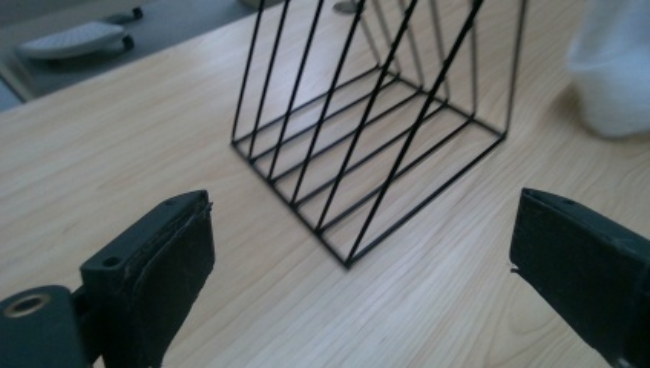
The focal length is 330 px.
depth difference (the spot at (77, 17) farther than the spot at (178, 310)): 1.011 m
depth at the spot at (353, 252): 0.218 m
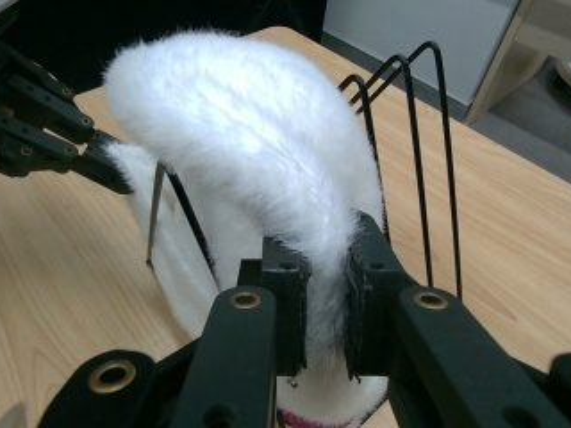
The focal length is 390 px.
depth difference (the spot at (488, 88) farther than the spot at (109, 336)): 1.059 m
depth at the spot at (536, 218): 0.364 m
